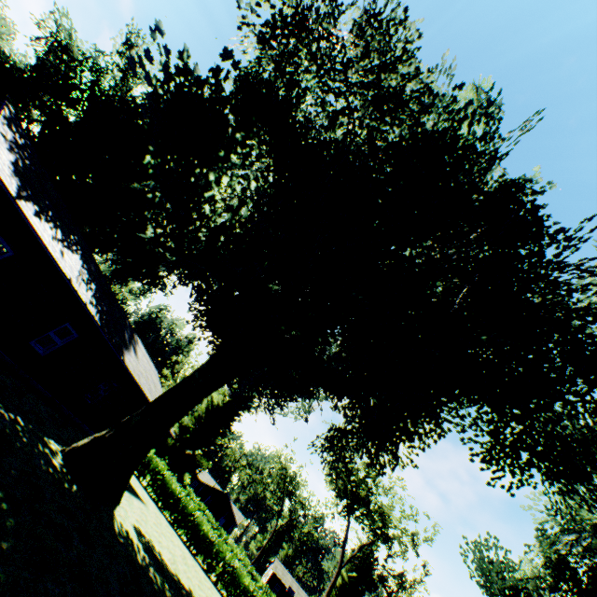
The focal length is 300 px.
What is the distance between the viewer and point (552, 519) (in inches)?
718

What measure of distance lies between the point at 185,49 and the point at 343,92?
6.40 m

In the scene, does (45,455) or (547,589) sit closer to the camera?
(45,455)

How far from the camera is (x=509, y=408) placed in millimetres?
14867

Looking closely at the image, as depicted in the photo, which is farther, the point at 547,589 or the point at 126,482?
the point at 547,589

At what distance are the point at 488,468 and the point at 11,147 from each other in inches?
960

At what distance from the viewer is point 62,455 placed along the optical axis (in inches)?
428

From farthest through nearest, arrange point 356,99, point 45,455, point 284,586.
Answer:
point 284,586, point 356,99, point 45,455

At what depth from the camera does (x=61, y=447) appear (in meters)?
11.5

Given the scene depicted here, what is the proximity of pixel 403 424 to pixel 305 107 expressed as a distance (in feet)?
62.1

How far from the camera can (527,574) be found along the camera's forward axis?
21.2 metres

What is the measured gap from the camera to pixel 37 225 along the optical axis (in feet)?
34.9

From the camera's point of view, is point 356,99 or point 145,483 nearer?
point 356,99

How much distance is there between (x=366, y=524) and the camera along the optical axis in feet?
129

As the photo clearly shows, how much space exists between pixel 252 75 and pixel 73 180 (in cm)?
2319

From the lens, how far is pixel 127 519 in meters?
12.7

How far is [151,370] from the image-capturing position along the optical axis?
80.1 feet

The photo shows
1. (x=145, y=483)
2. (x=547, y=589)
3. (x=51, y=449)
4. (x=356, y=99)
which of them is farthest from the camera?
(x=145, y=483)

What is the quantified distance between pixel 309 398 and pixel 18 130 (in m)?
24.8

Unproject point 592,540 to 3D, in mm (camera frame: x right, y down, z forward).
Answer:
(19103, 15712, 19375)

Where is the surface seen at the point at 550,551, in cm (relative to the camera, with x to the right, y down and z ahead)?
(1582, 1588, 1872)

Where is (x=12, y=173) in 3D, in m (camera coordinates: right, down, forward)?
(-9.65, -4.20, 10.08)

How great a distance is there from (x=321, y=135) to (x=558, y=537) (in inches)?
1167
